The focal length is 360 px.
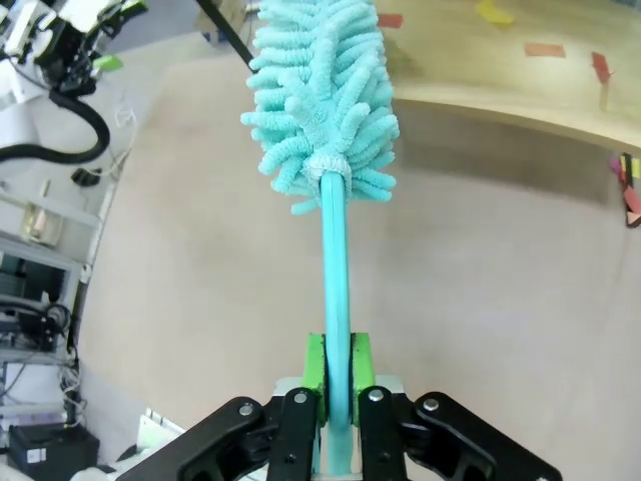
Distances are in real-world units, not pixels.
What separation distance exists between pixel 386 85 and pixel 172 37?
2.611 m

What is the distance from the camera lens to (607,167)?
0.341m

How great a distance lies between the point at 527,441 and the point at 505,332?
13.1 centimetres

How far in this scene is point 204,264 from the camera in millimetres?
491

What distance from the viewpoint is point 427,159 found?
0.423 m

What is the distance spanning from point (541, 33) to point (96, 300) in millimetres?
731

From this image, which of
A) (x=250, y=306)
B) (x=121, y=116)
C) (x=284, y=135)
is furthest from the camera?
(x=121, y=116)

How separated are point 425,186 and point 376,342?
0.191 meters

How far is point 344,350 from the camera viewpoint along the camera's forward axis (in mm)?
130

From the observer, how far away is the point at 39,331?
147.5 centimetres

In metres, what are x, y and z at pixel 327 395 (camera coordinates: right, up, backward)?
(0.003, -0.055, -0.127)

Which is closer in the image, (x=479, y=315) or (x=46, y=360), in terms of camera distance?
(x=479, y=315)

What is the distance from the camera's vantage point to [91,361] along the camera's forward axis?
1.738ft

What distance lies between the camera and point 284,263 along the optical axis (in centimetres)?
45.2

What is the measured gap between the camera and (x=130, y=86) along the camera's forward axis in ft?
6.910

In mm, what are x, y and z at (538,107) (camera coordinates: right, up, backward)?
(174, 111, -233)

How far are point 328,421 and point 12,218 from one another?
9.949 ft

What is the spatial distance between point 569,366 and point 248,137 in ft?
1.709

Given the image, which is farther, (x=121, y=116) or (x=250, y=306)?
(x=121, y=116)

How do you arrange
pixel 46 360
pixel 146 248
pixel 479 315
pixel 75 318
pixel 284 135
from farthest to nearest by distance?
pixel 75 318, pixel 46 360, pixel 146 248, pixel 479 315, pixel 284 135

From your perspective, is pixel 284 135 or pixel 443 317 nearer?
pixel 284 135

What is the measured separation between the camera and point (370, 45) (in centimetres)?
14.2

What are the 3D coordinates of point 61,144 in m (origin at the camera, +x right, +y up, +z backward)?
(-2.033, 0.821, -2.266)
